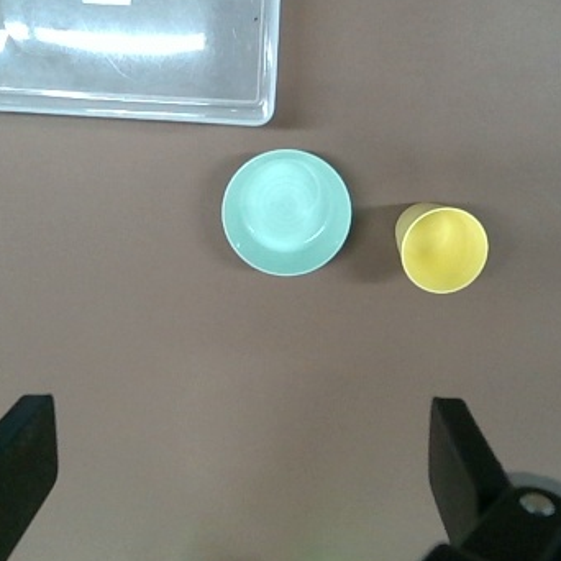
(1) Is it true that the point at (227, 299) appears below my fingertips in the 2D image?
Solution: No.
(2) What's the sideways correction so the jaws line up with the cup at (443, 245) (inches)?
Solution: 6.1 inches right or so.
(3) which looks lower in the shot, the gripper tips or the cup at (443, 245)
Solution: In the shot, the gripper tips appear lower than the cup at (443, 245).
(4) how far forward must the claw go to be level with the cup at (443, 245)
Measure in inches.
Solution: 16.2 inches forward.
